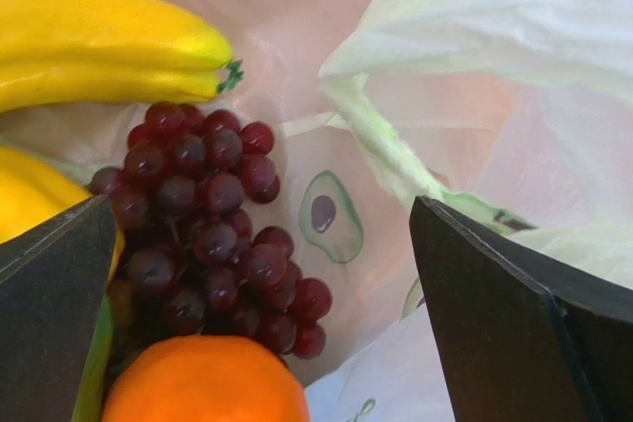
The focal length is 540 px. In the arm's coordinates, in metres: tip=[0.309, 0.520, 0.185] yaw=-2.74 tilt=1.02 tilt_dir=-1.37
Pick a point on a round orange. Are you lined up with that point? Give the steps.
Round orange: pixel (206, 394)
Going straight down, the gripper lands at: (193, 207)
Gap right in the picture ≈ -0.007 m (measured in the arm's xy plane; from this camera angle, the point appears right of the landing spot)
Gap up in the picture ≈ -0.064 m
Picture right, in the arm's axes = (cos(yaw), sin(yaw)) = (cos(-2.74), sin(-2.74)) = (-0.920, -0.391)
Picture up, in the arm's axes = (-sin(yaw), cos(yaw)) = (0.391, -0.920)
Move = gap right × picture right + gap up × picture up = -0.007 × (-0.920, -0.391) + (-0.064) × (0.391, -0.920) = (-0.019, 0.062) m
Target = tip + move = (0.309, 0.520) + (-0.019, 0.062) = (0.290, 0.582) m
Distance to move = √((-0.019)² + 0.062²) = 0.065 m
Lined up (within 0.02 m)? 0.065 ≥ 0.02, so no
